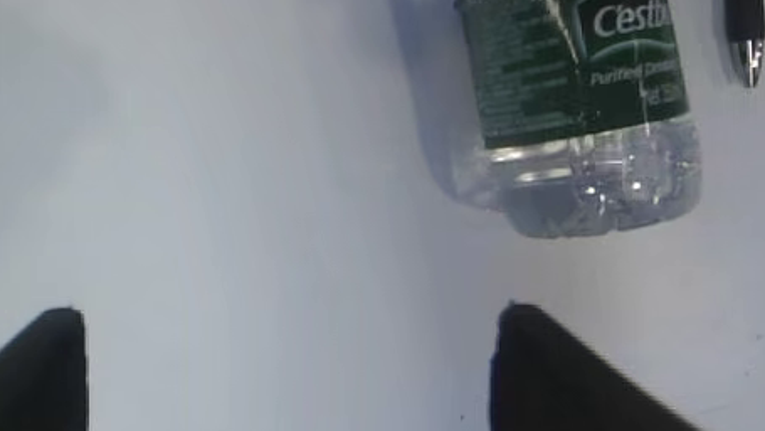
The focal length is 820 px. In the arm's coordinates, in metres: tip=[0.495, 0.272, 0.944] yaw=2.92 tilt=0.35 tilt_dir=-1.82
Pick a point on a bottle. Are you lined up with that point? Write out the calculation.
Bottle: pixel (587, 128)
Where the gripper would land: (276, 229)
Gap right in the image ≈ 0.087 m
Gap up in the image ≈ 0.036 m
Image right, in the arm's axes = (cos(yaw), sin(yaw)) = (cos(2.92), sin(2.92)) = (-0.976, 0.220)
Image up, in the arm's axes = (-sin(yaw), cos(yaw)) = (-0.220, -0.976)
Move = gap right × image right + gap up × image up = 0.087 × (-0.976, 0.220) + 0.036 × (-0.220, -0.976) = (-0.093, -0.016) m
Target = tip + move = (0.495, 0.272) + (-0.093, -0.016) = (0.402, 0.256) m
Length of the move = √((-0.093)² + (-0.016)²) = 0.094 m
Lined up (within 0.02 m)? 0.094 ≥ 0.02, so no
